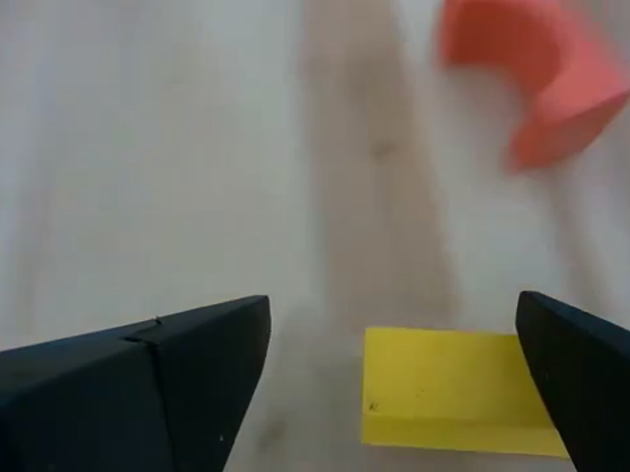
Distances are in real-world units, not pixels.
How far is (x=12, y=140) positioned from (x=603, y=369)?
0.538 feet

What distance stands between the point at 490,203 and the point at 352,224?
0.04 m

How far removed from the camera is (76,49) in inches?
5.73

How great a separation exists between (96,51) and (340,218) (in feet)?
0.33

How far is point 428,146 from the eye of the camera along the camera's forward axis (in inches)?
4.74

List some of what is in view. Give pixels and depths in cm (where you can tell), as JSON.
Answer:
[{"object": "yellow block", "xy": [448, 392]}, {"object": "orange arch block", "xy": [534, 72], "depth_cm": 12.1}]

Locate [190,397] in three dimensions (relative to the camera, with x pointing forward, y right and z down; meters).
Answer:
(0.069, -0.020, 0.026)

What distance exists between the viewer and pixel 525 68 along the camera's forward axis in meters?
0.12

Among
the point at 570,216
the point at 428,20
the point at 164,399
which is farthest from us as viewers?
the point at 428,20

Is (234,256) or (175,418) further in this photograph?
(234,256)

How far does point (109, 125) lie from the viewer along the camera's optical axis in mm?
134

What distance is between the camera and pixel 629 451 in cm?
6.4

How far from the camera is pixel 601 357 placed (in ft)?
0.23

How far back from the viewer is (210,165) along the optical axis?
12.5cm

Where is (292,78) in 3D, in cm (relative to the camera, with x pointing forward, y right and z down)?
(13.3, -0.7, -4.9)

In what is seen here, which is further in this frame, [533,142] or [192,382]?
[533,142]

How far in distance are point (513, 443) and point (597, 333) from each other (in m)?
0.04

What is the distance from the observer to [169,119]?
13.2cm
